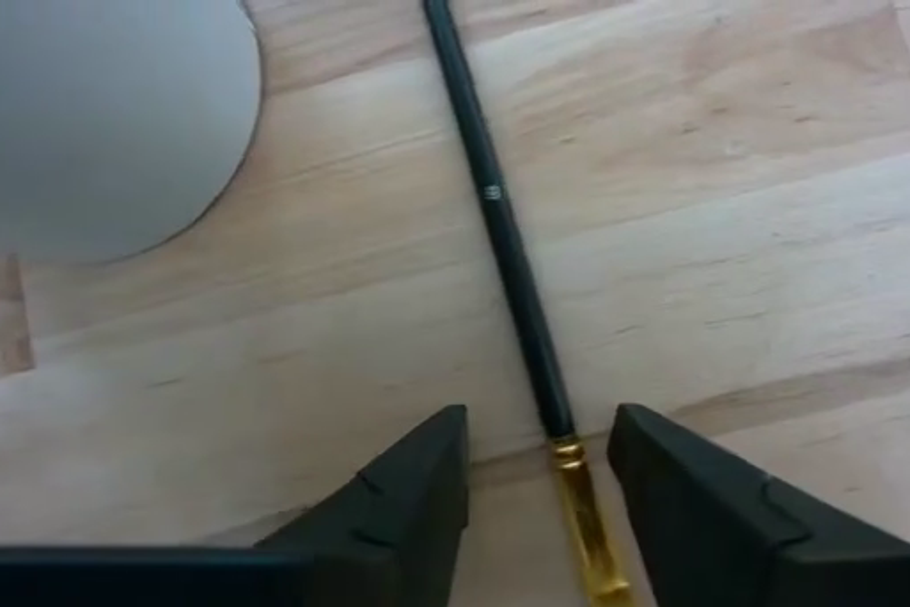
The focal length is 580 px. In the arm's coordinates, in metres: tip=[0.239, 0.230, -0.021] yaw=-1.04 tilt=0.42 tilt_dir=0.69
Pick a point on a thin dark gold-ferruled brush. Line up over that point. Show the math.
Thin dark gold-ferruled brush: pixel (501, 231)
Where the gripper would land: (549, 422)
Error right in the picture ≈ -0.009 m
Error up in the picture ≈ 0.038 m
Picture right, in the arm's axes = (cos(yaw), sin(yaw)) = (cos(-1.04), sin(-1.04)) = (0.506, -0.862)
Picture up, in the arm's axes = (-sin(yaw), cos(yaw)) = (0.862, 0.506)
Move = error right × picture right + error up × picture up = -0.009 × (0.506, -0.862) + 0.038 × (0.862, 0.506) = (0.028, 0.027) m
Goal = tip + move = (0.239, 0.230) + (0.028, 0.027) = (0.267, 0.257) m
Distance to move = √(0.028² + 0.027²) = 0.039 m
Already lined up (within 0.02 m)? 0.039 ≥ 0.02, so no
